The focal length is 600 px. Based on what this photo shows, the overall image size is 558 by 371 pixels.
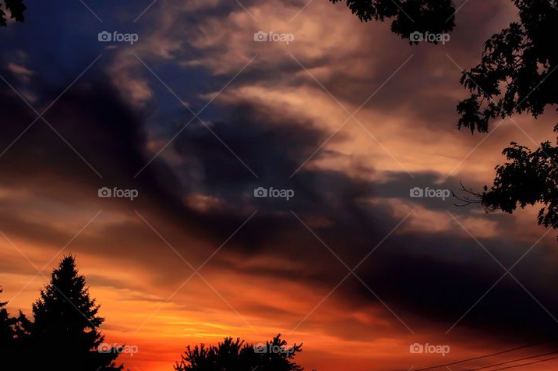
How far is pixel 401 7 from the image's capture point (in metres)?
15.2

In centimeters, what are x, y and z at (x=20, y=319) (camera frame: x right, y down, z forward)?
(-2055, 1069, 4701)

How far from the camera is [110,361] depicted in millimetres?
48650

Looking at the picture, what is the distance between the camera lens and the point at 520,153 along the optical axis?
16.0 meters

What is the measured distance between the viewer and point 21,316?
47.2 m

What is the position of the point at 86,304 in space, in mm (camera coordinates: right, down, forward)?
(-15544, 9577, 47847)

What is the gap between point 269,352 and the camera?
4504cm

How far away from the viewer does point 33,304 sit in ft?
152

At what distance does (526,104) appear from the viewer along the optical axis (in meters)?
15.7

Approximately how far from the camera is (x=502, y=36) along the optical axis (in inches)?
627

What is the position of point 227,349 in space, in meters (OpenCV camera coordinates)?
(-4.00, 12.64, 45.96)

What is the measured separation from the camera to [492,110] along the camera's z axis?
52.9 ft
